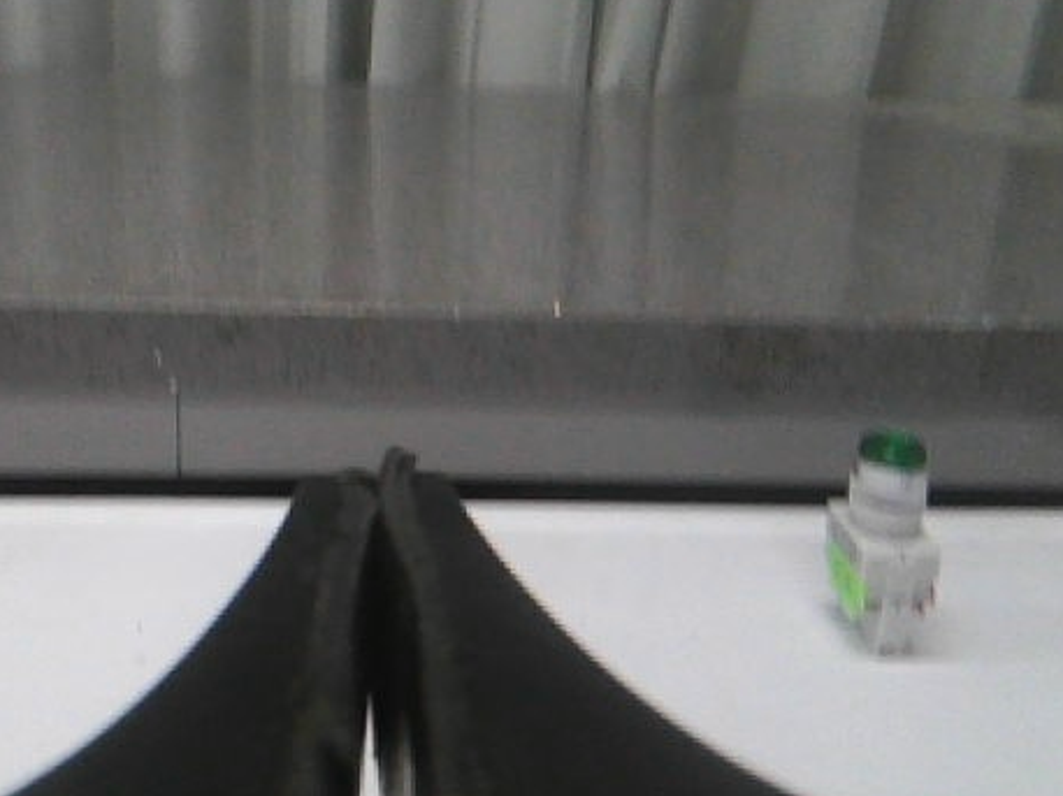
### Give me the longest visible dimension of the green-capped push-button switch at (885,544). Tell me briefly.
It's about 8.9 centimeters long.

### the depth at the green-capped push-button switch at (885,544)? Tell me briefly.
The camera is 43.6 centimeters from the green-capped push-button switch at (885,544).

